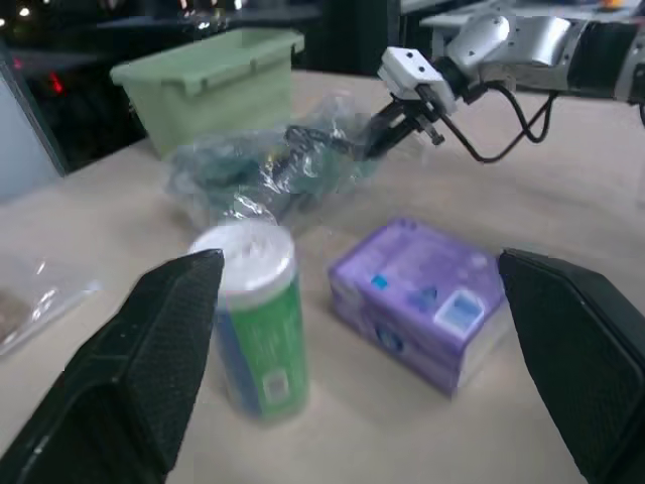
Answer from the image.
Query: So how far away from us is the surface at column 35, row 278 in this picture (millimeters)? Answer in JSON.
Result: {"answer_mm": 393}
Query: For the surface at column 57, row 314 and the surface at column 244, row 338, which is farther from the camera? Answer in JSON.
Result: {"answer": "surface at column 57, row 314"}
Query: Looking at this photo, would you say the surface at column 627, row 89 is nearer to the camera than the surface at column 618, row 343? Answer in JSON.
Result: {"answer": false}
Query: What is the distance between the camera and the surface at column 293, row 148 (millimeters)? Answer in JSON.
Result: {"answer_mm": 398}
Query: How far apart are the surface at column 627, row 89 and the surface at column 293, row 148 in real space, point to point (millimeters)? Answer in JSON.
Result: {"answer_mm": 285}
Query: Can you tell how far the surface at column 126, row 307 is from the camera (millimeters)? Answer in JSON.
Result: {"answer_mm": 69}
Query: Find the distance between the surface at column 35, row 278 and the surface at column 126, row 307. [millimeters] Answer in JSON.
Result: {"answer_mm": 412}
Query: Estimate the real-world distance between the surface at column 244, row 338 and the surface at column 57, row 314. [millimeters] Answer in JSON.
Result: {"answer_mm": 246}
